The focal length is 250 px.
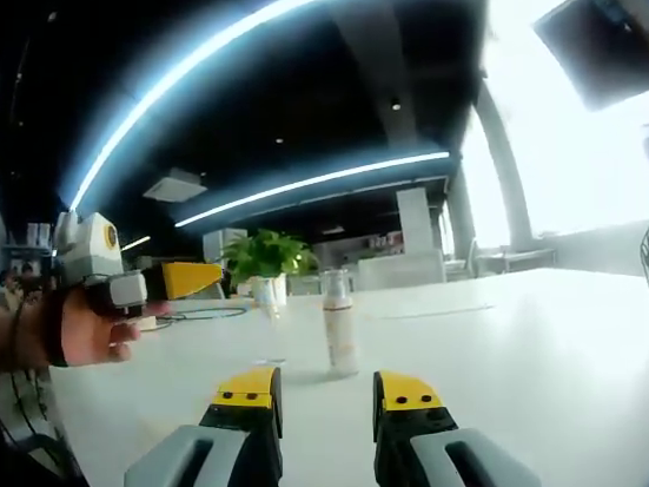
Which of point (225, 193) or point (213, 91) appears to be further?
point (225, 193)

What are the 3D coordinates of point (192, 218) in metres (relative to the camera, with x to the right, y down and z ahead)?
(-2.869, -0.558, 4.892)

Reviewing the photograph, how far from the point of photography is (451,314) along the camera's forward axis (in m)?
0.469

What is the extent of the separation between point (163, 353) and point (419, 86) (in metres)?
3.187

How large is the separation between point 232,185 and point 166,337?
13.471 ft

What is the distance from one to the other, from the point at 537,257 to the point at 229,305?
73.82 inches

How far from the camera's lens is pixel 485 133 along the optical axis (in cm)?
228.3

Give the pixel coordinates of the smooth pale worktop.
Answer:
[562, 340]

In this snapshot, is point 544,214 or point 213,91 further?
point 213,91

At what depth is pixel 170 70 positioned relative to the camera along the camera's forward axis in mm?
1468

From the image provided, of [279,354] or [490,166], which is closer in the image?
[279,354]

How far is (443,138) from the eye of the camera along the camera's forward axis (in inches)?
134.87

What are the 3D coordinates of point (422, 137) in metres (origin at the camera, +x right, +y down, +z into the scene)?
(1.474, -1.643, 3.384)

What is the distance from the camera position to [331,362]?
10.70 inches

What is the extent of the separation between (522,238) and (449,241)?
3.417 metres

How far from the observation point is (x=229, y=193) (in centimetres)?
444.1

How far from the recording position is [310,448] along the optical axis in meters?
0.131

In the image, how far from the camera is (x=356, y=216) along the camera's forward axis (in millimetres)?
5609
